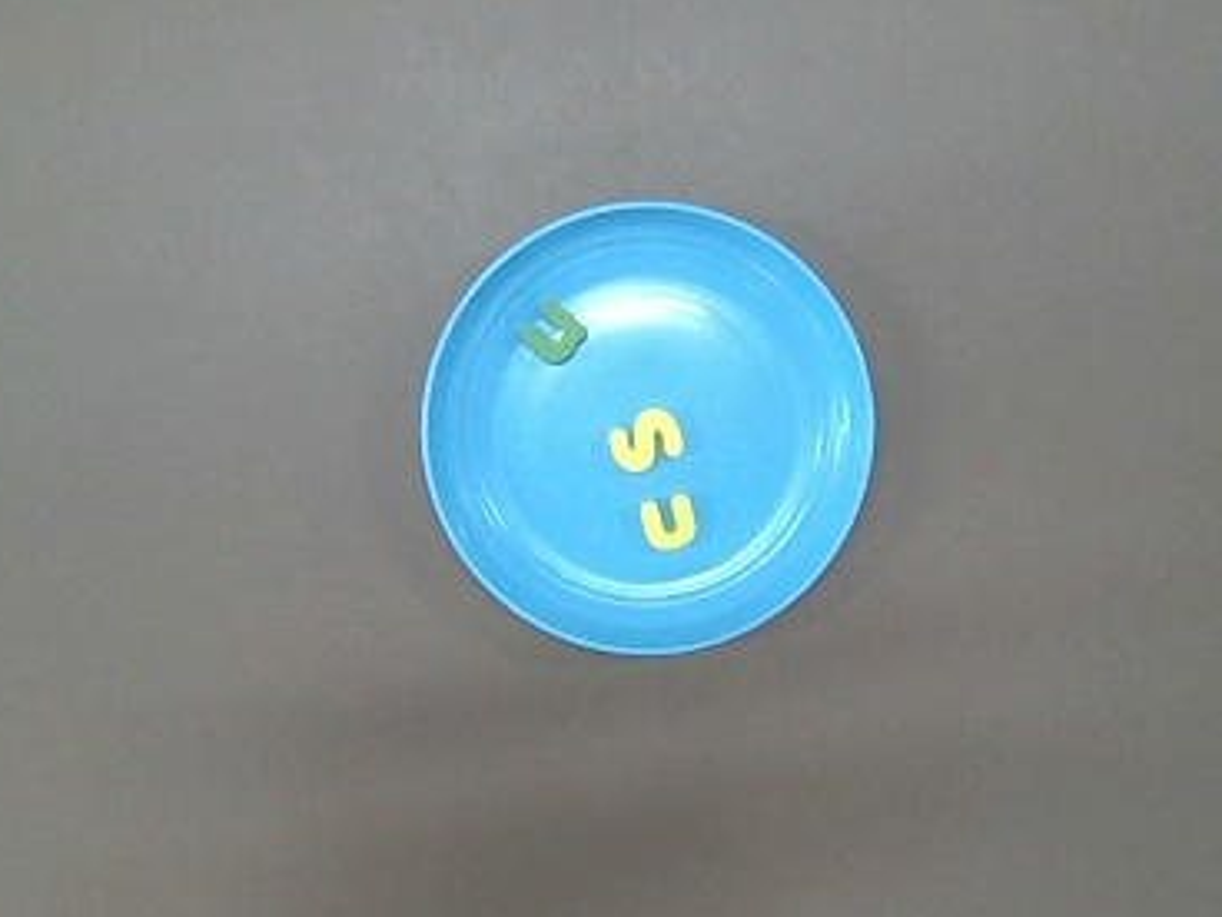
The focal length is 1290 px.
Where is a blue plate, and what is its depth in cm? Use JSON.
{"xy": [649, 407], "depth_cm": 57.7}
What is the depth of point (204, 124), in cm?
56.5
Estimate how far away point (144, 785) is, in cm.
60.8
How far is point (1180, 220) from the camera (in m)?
0.571
